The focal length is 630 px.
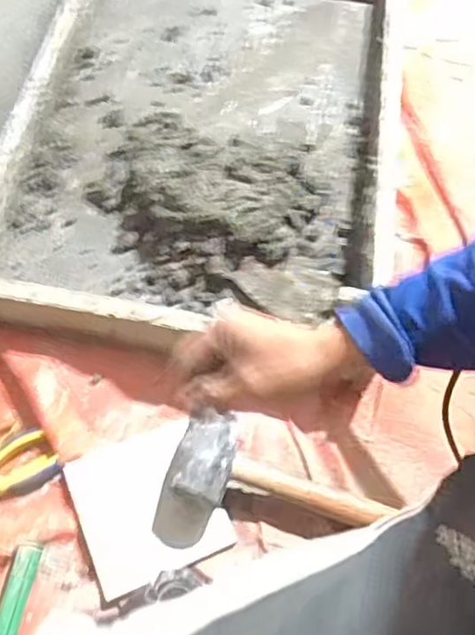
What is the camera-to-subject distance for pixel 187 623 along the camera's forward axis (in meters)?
0.301

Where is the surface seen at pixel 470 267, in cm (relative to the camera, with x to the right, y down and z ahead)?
(15.0, -3.3, 41.5)

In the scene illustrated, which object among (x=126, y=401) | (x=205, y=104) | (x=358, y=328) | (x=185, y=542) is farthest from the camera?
(x=205, y=104)

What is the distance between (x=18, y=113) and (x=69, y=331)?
1.049 ft

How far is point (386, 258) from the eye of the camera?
869 mm

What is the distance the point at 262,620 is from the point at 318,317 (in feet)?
1.618

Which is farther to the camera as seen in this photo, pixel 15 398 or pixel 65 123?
pixel 65 123

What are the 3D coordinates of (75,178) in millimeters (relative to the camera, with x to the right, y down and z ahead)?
(-233, -202, 882)

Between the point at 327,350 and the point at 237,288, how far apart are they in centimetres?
38.2

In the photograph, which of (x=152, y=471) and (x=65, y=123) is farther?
(x=65, y=123)

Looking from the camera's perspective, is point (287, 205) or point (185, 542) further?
point (287, 205)

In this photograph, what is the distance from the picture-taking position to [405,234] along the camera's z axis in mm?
901

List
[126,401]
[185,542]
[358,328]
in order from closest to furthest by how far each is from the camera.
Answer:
[358,328] < [185,542] < [126,401]

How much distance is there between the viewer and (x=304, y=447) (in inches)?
29.34

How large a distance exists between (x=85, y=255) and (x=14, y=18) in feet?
1.173

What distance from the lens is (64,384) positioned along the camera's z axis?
749 millimetres

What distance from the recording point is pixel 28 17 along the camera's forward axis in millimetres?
886

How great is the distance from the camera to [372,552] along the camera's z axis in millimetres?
364

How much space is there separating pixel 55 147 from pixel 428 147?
1.880 ft

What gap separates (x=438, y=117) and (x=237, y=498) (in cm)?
70.1

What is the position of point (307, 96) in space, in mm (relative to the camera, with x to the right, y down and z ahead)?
(110, -352, 987)

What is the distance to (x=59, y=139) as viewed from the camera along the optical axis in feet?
2.983

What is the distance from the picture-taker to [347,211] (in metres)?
0.887
